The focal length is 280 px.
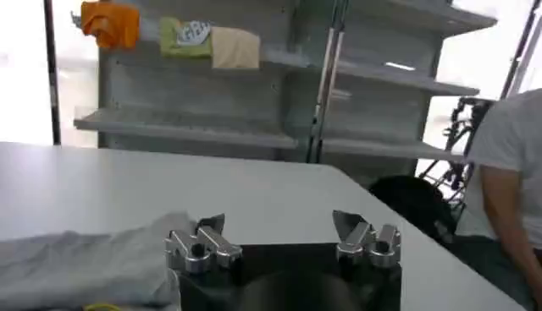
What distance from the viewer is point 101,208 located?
37.1 cm

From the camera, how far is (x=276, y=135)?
132.6cm

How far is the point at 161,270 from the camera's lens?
276 mm

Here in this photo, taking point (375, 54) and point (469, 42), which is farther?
point (469, 42)

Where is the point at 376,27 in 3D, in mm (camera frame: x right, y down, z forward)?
(590, -771, 1610)

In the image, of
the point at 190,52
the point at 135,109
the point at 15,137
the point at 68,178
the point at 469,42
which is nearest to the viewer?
the point at 68,178

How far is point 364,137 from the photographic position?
164.3 cm

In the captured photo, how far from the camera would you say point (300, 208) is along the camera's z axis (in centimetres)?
46.9

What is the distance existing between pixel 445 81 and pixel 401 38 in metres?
0.527

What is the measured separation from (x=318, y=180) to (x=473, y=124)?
5.322 feet

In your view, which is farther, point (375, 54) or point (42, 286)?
point (375, 54)

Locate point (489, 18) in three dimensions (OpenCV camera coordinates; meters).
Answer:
(1.108, -0.734, 1.427)

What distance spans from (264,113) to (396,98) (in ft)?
2.776

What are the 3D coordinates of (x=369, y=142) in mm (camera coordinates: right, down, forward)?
(519, -101, 1526)

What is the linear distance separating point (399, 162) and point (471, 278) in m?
1.594

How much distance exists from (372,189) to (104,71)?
156.1 cm

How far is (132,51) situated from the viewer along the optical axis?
1349mm

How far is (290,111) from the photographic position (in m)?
1.459

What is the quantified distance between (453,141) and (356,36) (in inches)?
38.82

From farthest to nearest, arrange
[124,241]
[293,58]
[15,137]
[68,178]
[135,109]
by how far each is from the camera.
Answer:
[15,137], [135,109], [293,58], [68,178], [124,241]

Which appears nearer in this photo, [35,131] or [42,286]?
[42,286]

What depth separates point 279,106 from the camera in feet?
5.227

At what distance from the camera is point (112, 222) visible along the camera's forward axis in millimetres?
341
